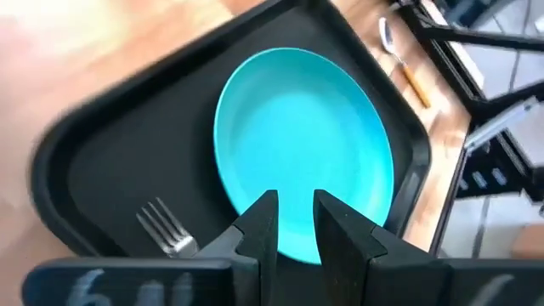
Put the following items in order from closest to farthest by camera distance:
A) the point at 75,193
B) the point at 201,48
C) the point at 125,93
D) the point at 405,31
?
the point at 75,193, the point at 125,93, the point at 201,48, the point at 405,31

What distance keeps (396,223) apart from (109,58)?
40.0cm

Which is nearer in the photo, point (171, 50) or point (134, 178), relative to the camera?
point (134, 178)

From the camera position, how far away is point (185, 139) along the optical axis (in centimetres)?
27.5

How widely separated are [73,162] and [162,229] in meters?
0.091

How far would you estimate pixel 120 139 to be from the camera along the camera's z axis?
24.4cm

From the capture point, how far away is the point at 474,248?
1.891 m

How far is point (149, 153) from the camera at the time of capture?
0.834 ft

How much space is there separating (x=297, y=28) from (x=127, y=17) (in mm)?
225

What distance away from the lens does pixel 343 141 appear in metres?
0.384

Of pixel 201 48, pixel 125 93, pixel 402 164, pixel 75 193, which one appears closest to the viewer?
pixel 75 193

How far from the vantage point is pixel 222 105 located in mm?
268

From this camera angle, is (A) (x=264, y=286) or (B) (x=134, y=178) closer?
(A) (x=264, y=286)

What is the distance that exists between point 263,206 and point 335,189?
28.1cm

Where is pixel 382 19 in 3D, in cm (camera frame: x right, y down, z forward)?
(20.3, -25.3, 50.8)

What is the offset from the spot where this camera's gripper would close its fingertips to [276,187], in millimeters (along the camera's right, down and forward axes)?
(-7, 17, 200)

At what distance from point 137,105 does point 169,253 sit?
139 mm

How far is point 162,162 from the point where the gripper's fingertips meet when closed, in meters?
0.188

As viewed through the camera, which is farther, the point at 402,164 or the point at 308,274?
the point at 402,164

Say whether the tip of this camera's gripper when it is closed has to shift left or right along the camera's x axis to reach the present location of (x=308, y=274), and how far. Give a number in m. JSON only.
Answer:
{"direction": "right", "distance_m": 0.030}

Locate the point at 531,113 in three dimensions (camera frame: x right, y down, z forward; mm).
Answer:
(541, -88, 572)

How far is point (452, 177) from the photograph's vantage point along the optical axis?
516mm

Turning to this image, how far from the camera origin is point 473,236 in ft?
6.319

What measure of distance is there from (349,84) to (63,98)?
0.331 metres

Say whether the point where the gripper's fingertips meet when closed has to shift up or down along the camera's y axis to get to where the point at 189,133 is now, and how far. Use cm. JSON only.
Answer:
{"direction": "up", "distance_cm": 4.1}

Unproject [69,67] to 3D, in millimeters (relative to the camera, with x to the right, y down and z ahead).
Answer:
(-181, -78, 241)

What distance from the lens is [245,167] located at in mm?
292
